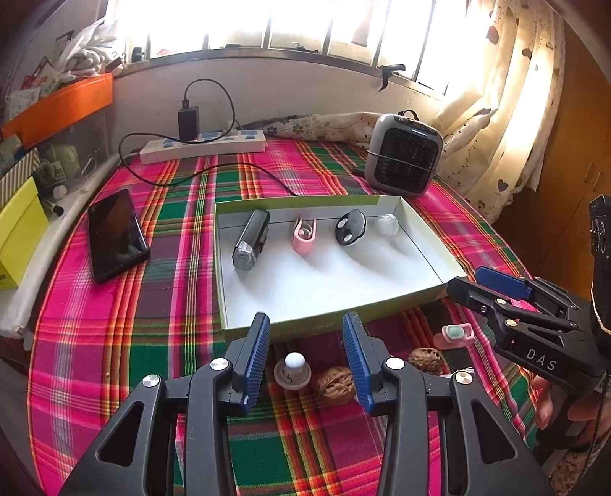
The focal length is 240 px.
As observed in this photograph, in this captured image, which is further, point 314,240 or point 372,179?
point 372,179

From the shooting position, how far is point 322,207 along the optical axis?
0.270m

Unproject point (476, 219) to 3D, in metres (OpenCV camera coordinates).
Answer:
(0.352, -0.082, 0.389)

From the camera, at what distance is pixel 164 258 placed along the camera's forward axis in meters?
0.214

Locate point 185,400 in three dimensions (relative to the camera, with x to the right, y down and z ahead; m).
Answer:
(-0.041, 0.049, 0.062)

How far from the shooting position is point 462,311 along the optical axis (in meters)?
0.221

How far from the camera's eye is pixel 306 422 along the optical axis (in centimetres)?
13.5

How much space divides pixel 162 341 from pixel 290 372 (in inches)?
4.19

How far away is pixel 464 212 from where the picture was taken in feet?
1.300

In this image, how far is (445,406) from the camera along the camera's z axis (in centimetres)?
6.0

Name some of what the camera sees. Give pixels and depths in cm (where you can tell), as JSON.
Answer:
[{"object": "table", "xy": [114, 343], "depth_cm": 14.2}, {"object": "box", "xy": [336, 305]}]

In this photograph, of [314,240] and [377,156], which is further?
[377,156]

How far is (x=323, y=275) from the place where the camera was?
0.750 feet

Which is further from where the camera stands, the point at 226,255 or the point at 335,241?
the point at 335,241

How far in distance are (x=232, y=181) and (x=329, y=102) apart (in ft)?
1.165

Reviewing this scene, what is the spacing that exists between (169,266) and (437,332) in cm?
27.5

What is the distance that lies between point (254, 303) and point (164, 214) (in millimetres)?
178

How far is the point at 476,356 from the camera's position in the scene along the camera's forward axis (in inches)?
7.18
